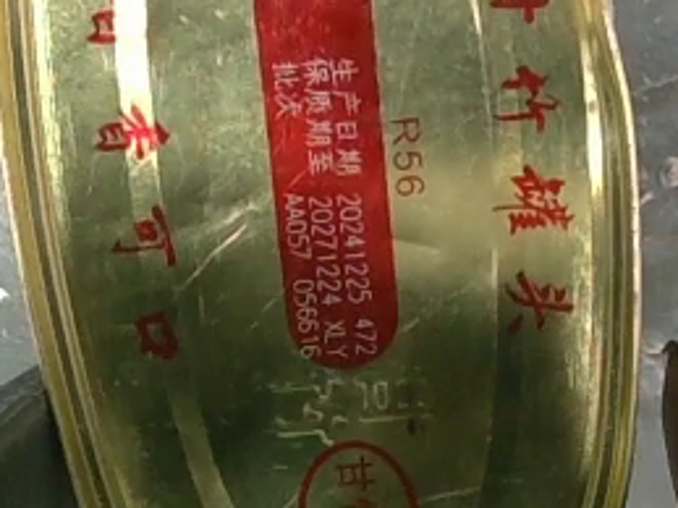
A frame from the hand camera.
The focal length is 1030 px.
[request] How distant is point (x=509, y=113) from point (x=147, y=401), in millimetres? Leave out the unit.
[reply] 55
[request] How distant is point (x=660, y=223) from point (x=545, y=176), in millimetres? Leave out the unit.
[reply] 52
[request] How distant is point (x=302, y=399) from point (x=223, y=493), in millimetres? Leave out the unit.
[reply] 15
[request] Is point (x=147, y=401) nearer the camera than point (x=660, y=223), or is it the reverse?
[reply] point (x=147, y=401)
